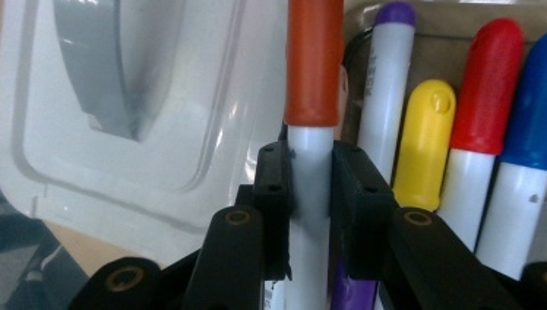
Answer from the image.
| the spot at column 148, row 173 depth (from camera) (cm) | 16 |
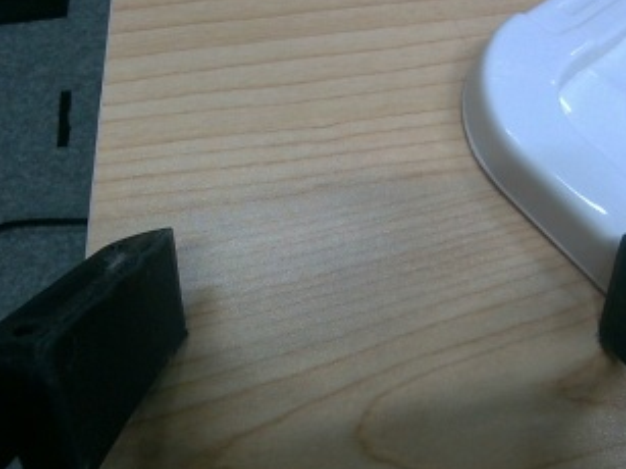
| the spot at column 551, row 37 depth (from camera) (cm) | 11 |
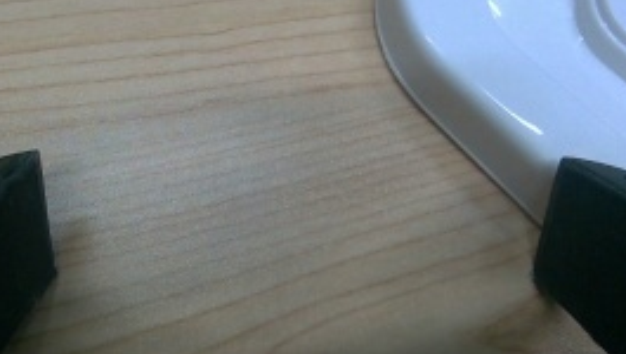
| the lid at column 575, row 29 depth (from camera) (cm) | 12 |
